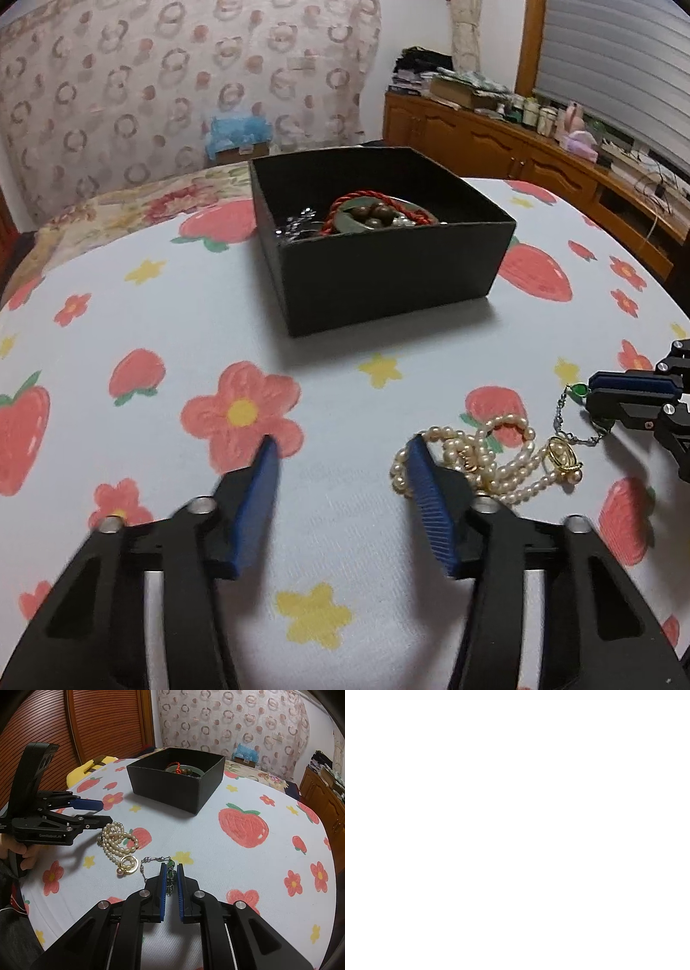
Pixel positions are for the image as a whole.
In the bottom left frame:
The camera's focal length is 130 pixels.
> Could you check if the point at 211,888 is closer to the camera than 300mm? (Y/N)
Y
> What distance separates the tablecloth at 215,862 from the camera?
133mm
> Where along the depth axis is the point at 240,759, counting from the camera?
1372mm
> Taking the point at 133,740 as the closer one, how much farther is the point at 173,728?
645mm
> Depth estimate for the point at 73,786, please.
313mm
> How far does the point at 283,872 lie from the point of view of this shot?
113mm
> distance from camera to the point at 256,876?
117mm
